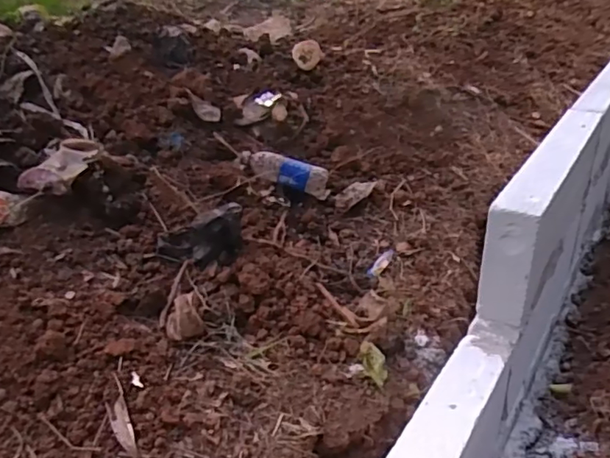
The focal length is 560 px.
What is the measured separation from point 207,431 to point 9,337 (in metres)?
0.303

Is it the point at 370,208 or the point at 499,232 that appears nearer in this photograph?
the point at 499,232

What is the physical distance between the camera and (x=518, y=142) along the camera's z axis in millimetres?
1877

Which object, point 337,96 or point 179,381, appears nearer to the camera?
point 179,381

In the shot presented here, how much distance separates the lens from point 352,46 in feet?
7.483

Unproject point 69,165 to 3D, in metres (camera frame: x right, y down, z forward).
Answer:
(-0.441, -0.119, 1.048)

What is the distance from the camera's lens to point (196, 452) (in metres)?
0.728

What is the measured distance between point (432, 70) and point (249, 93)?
0.933 metres

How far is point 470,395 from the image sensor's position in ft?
2.488

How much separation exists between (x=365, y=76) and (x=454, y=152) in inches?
18.54

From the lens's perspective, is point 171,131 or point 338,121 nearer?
point 171,131

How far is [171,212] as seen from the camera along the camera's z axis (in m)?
1.088

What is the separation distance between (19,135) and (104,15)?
57.0 cm

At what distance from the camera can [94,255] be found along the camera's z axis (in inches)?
38.23

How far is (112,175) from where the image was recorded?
1043 millimetres

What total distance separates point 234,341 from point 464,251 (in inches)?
26.80

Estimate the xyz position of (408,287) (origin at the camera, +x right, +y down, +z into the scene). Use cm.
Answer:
(21.9, 12.3, 117.2)

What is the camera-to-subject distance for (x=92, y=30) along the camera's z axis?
1.449m

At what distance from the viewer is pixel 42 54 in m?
1.310

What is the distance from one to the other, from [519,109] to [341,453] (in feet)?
5.458

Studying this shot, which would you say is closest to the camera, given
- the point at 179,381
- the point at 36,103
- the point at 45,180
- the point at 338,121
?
the point at 179,381

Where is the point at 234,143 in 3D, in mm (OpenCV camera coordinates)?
(-176, -214, 1395)

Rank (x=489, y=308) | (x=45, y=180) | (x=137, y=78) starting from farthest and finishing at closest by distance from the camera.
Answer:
(x=137, y=78) → (x=45, y=180) → (x=489, y=308)
